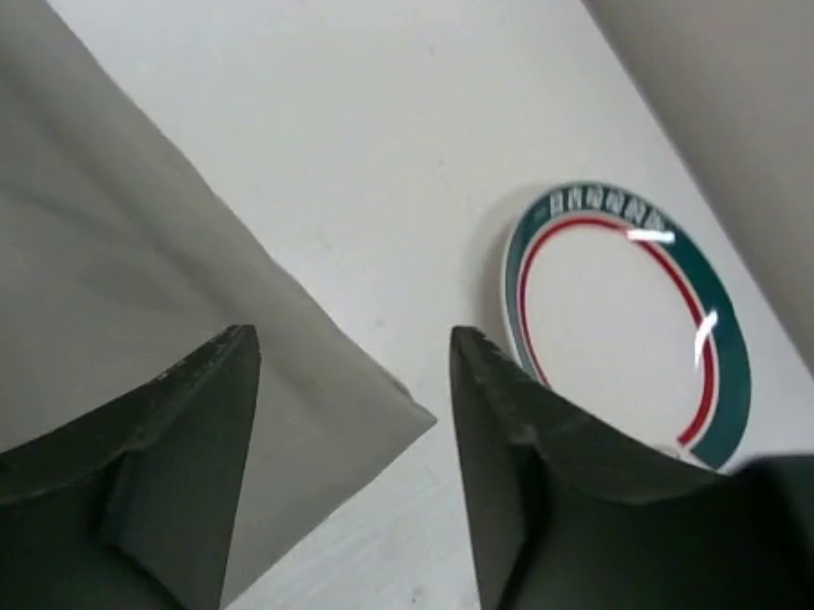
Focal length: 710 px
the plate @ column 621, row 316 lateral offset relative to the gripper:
right: 157 mm
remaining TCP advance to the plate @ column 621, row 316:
181 mm
